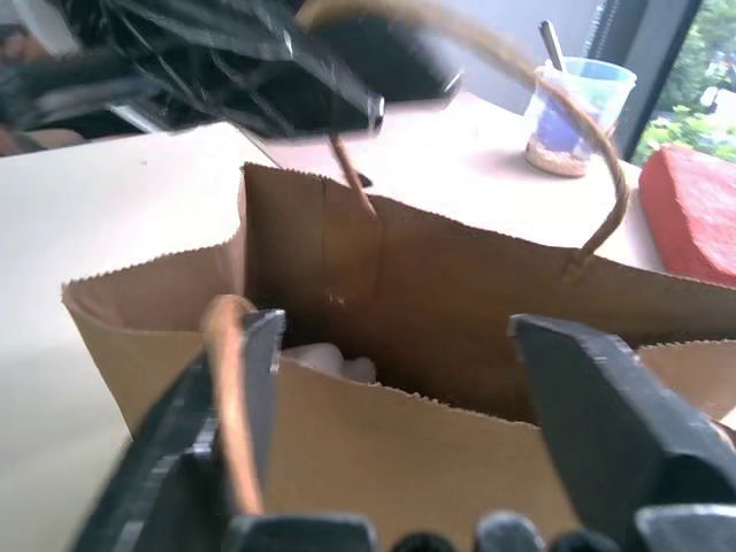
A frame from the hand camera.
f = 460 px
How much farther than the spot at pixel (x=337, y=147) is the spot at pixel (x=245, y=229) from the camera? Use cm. 3.7cm
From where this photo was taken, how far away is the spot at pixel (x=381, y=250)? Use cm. 21.4cm
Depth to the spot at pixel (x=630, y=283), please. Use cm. 16.8cm
